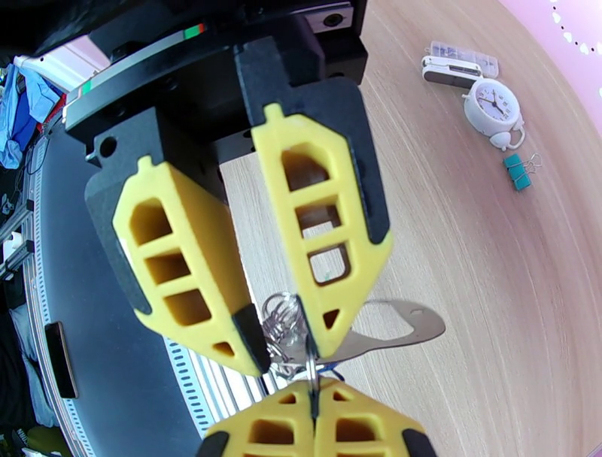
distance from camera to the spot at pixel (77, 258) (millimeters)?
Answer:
471 millimeters
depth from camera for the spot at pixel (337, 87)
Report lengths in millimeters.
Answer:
67 millimeters
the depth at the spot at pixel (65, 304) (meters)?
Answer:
0.460 meters
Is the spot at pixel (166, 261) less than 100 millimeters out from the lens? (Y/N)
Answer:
Y
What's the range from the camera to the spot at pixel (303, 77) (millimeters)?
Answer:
67 millimeters
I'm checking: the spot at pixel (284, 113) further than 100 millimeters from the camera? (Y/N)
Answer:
N
